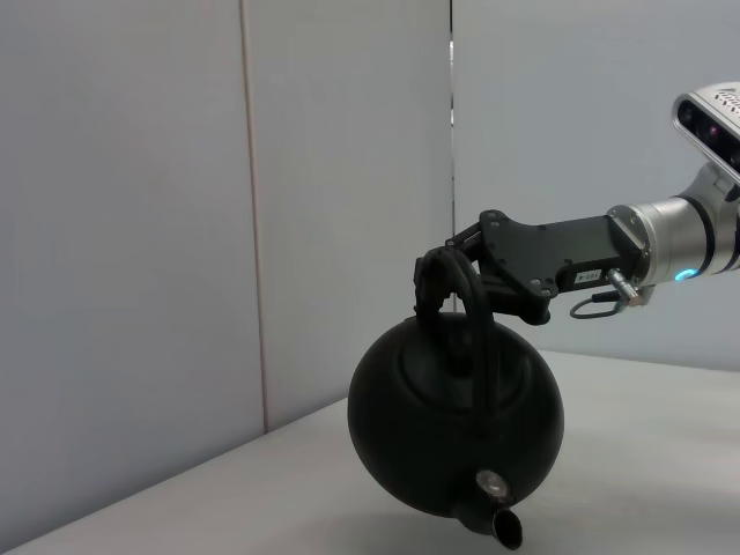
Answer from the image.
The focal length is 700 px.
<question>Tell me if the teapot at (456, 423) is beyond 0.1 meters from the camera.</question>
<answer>yes</answer>
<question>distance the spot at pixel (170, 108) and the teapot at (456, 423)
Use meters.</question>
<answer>0.353 meters</answer>
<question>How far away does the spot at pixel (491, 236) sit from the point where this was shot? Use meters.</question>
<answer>0.430 meters</answer>
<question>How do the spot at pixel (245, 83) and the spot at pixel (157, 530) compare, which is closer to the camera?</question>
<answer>the spot at pixel (157, 530)</answer>
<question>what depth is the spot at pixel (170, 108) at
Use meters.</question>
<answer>0.562 meters</answer>
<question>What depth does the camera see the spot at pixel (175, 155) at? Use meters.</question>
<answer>0.569 meters</answer>
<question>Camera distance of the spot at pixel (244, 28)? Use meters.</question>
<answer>0.625 meters</answer>
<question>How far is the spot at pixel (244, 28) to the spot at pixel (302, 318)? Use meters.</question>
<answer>0.280 meters</answer>
